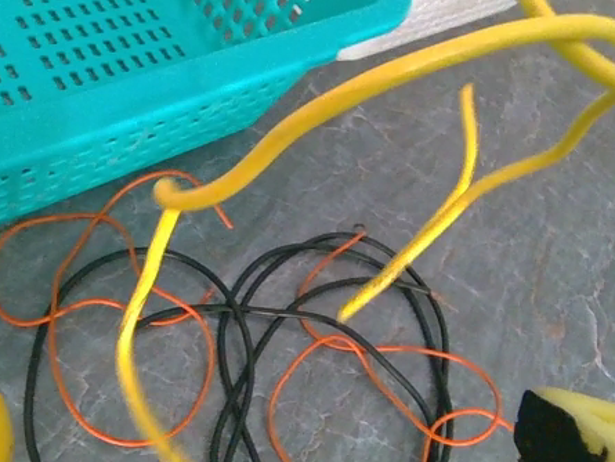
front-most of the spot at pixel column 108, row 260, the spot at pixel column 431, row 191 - the spot at pixel column 108, row 260
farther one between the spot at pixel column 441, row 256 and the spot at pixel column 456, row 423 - the spot at pixel column 441, row 256
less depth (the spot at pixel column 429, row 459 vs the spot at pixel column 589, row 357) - the spot at pixel column 429, row 459
